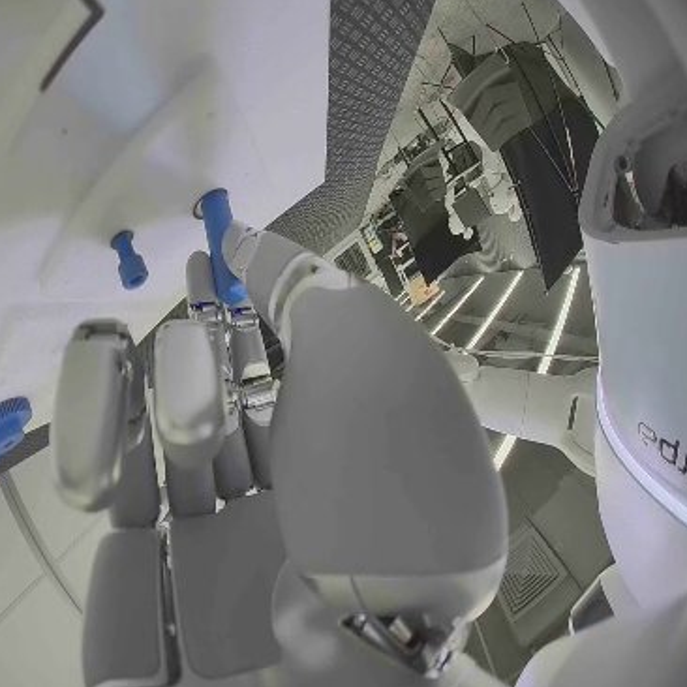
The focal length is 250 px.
point (368, 94) or point (106, 186) in front:
point (106, 186)
3D distance between point (79, 267) and point (395, 85):
21 centimeters
point (121, 299) vs point (370, 241) closest:
point (121, 299)
camera-to-point (102, 162) distance:
5 centimeters
farthest of point (395, 85) and point (79, 267):
point (395, 85)
direct distance point (121, 299)–point (106, 186):
9 centimeters
